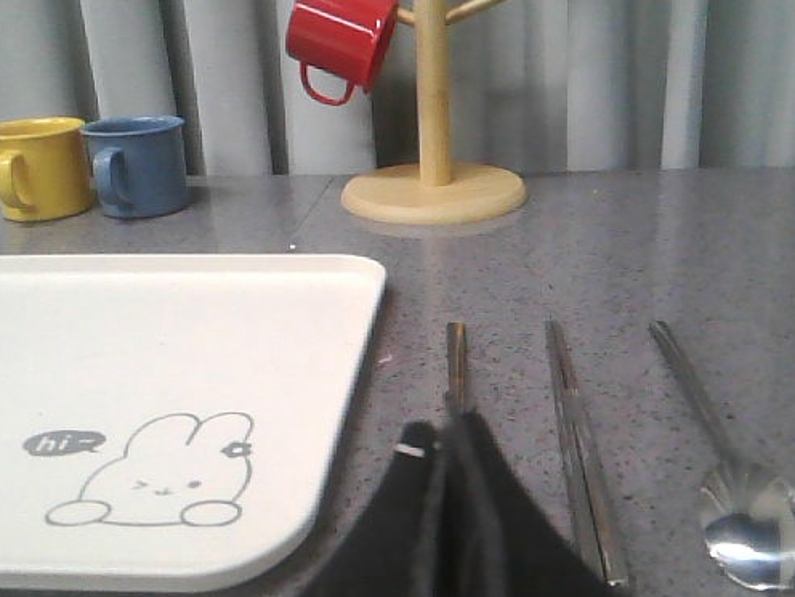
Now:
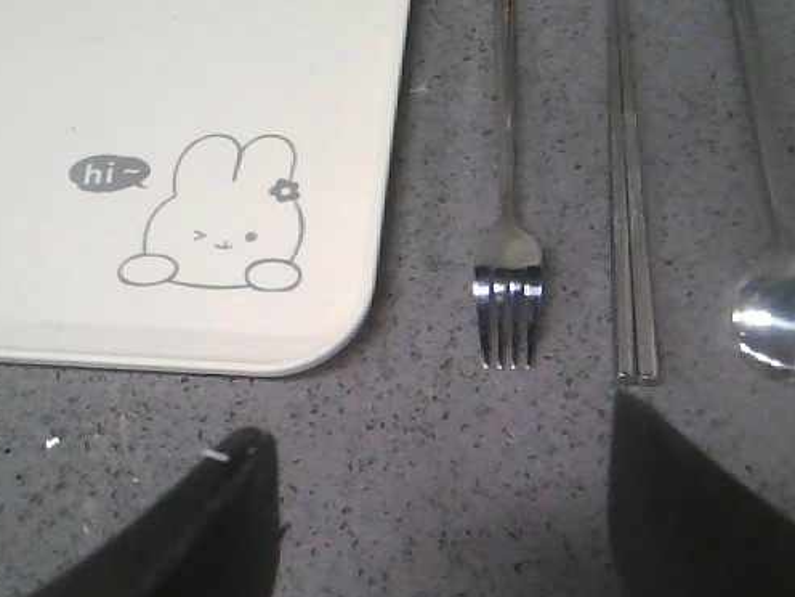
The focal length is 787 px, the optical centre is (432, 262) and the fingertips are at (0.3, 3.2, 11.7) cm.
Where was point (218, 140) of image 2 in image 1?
[179, 417]
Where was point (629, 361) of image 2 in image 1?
[596, 569]
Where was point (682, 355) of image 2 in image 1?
[654, 573]
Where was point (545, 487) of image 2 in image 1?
out of view
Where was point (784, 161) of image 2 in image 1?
[725, 424]
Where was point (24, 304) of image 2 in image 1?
out of view
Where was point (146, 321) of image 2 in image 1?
[63, 555]
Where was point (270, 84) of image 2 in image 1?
[237, 380]
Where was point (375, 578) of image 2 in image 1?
out of view
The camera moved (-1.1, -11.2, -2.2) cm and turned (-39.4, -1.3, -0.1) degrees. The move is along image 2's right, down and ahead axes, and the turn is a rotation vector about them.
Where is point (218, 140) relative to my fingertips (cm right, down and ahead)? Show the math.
Same point in image 1: (179, 417)
Lens distortion: small
Without the rotation = (179, 417) rotated by (39.4, 1.3, 0.1) degrees = (172, -161)
Parallax in y = -161 - 140 = -301 px
Pixels from centre = -161 - 262 = -423 px
Depth = (focal length × move down - pixels from centre × move ahead) / parallax = (787 × (-11.2) - (-423) × (-2.2)) / (-301) = (-8814.4 - 930.6) / (-301) = -9745 / (-301) = 32.4 cm
Right of the camera = (x - centre x) × depth / focal length = (218 - 432) × 32.4 / 787 = -8.8 cm
Down from the camera = (y - centre y) × depth / focal length = (140 - 262) × 32.4 / 787 = -5.0 cm
Offset = (right, down, depth) - fingertips = (-8.8, -5.0, 32.4) - (0.3, 3.2, 11.7) = (-9.1, -8.2, 20.7) cm
Is that point where the fingertips would close? no
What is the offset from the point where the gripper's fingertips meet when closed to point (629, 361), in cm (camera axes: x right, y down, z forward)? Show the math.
Same point in image 1: (596, 569)
Lens distortion: small
Without the rotation = (596, 569) rotated by (39.4, 1.3, 0.1) degrees = (612, 5)
Parallax in y = 5 - 361 = -356 px
Pixels from centre = 5 - 262 = -257 px
Depth = (focal length × move down - pixels from centre × move ahead) / parallax = (787 × (-11.2) - (-257) × (-2.2)) / (-356) = (-8814.4 - 565.4) / (-356) = -9379.8 / (-356) = 26.3 cm
Right of the camera = (x - centre x) × depth / focal length = (629 - 432) × 26.3 / 787 = 6.6 cm
Down from the camera = (y - centre y) × depth / focal length = (361 - 262) × 26.3 / 787 = 3.3 cm
Offset = (right, down, depth) - fingertips = (6.6, 3.3, 26.3) - (0.3, 3.2, 11.7) = (6.3, 0.1, 14.6) cm
Is that point where the fingertips would close? no
